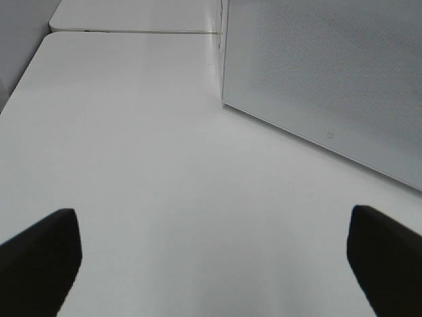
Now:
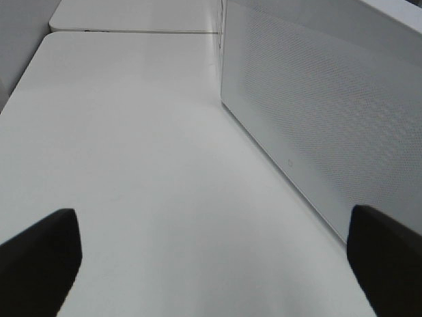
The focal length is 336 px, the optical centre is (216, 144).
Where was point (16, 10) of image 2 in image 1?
[16, 10]
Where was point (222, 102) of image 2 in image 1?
[225, 103]
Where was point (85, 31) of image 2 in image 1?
[85, 31]
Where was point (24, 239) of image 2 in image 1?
on the gripper
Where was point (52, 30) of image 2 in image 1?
[53, 30]
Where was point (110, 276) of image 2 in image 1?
[109, 276]
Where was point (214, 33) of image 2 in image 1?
[213, 33]
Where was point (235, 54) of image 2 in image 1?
[235, 55]
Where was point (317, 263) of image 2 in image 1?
[317, 263]
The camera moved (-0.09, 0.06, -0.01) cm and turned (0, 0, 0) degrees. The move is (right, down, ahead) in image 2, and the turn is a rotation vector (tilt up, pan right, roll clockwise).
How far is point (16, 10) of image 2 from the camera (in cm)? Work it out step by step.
Same point in image 1: (16, 10)
Lens distortion: small
With the camera's turn undone = (16, 10) rotated by (0, 0, 0) degrees = (16, 10)
Shift in x = 16 − 16 = 0 px, too small to triangulate
Estimated depth ≈ 56.6 cm
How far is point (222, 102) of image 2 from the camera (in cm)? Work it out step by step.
Same point in image 1: (225, 103)
Lens distortion: small
With the camera's turn undone = (225, 103) rotated by (0, 0, 0) degrees = (225, 103)
Shift in x = 225 − 222 = 3 px, too small to triangulate
Estimated depth ≈ 53.7 cm
